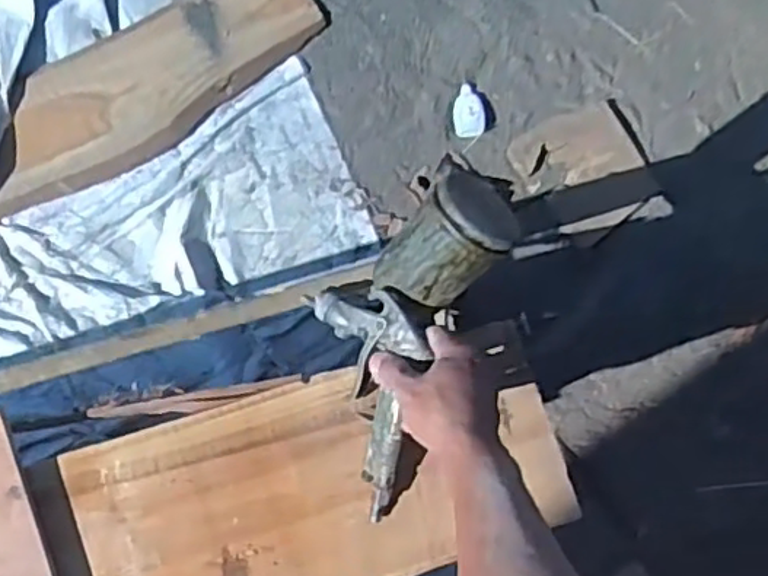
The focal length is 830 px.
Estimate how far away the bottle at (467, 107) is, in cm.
124.8
